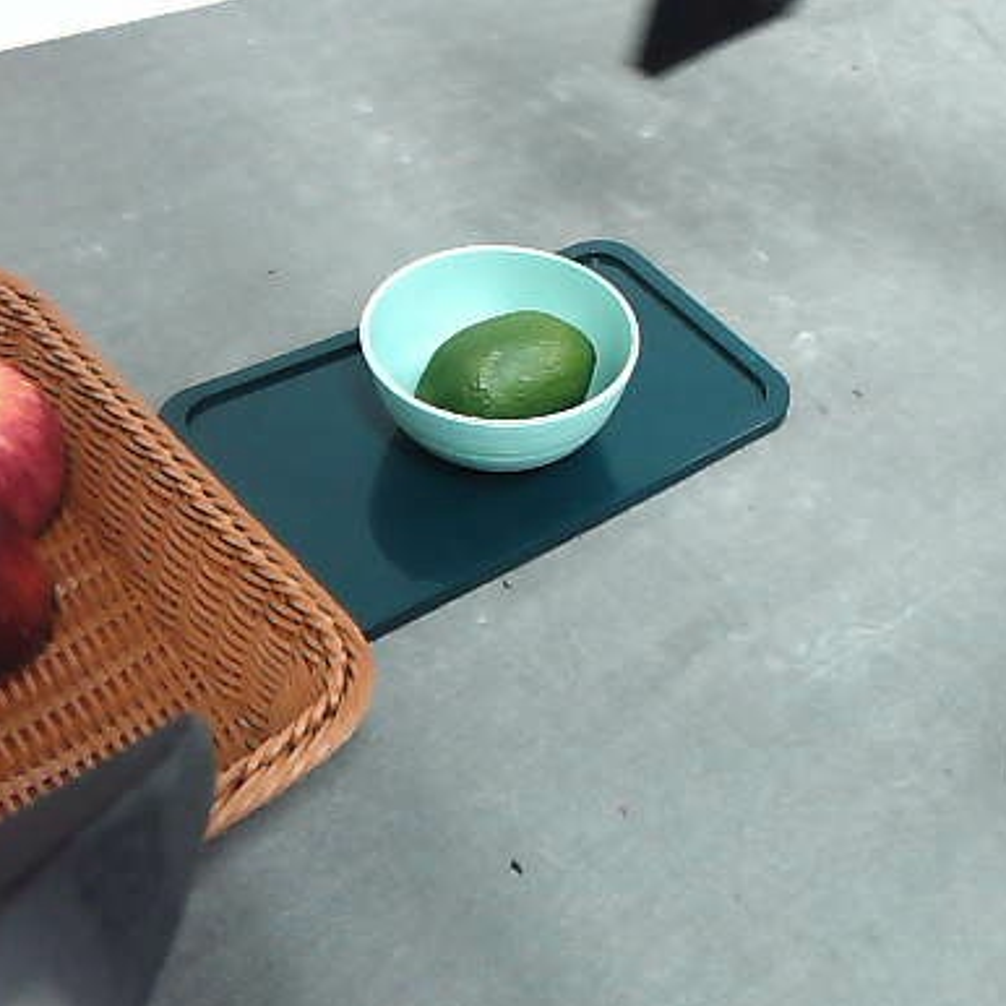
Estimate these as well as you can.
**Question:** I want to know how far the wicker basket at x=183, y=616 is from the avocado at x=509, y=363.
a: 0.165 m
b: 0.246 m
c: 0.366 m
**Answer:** a

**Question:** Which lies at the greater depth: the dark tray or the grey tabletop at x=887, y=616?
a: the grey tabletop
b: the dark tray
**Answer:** b

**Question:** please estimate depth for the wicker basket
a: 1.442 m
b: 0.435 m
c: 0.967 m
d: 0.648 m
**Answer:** b

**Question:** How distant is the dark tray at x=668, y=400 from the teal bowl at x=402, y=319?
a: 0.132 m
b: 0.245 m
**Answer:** a

